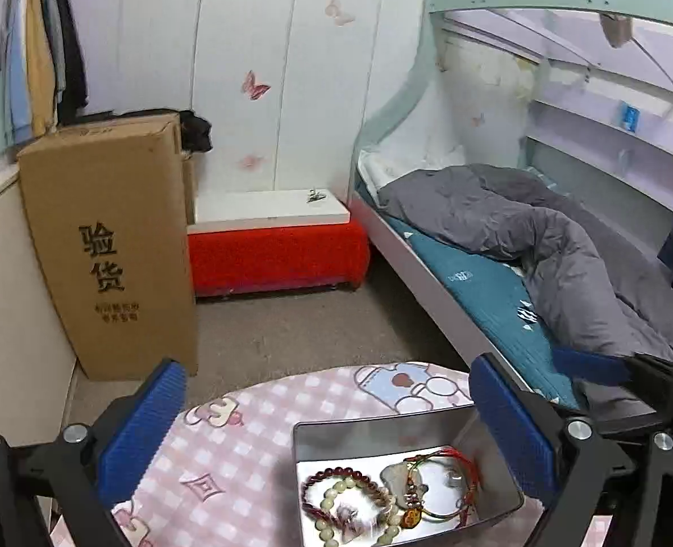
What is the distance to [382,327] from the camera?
1497 millimetres

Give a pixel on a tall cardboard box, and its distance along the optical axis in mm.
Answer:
(115,249), 819 mm

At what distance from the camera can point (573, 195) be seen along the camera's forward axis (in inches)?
66.40

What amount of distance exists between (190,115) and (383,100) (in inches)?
36.24

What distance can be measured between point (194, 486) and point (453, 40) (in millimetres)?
1960

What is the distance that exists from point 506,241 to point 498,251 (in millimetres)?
46

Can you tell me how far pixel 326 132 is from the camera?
1555 millimetres

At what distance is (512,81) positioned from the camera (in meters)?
1.66

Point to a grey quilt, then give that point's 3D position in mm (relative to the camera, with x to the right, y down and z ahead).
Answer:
(525, 239), at (651, -113, 1082)

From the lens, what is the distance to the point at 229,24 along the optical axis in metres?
1.14

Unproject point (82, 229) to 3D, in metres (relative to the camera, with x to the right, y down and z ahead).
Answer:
(-0.673, -0.110, 0.750)

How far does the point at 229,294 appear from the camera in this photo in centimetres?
146.0

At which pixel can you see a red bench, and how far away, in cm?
(274, 249), 139.2 cm

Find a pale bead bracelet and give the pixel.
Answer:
[331,505]

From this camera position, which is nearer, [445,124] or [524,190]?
[524,190]

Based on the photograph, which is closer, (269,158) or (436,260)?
(436,260)

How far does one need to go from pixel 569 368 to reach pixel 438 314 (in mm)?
941

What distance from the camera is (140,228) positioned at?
819 mm

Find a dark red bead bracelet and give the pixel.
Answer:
(343, 475)

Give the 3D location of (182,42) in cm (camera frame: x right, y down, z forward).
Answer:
(-63.1, -94.7, 111.5)

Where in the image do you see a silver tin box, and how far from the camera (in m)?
[360,440], 0.242 m

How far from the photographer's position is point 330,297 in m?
1.62
